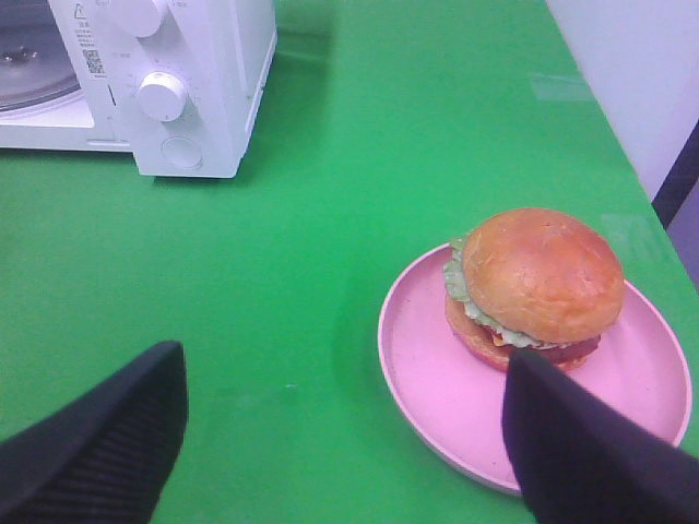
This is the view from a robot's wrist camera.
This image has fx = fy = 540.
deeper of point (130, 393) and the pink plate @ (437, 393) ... pink plate @ (437, 393)
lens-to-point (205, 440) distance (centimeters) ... 35
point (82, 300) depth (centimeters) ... 43
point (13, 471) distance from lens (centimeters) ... 7
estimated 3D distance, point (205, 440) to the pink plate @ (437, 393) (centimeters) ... 16
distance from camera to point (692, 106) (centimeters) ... 63
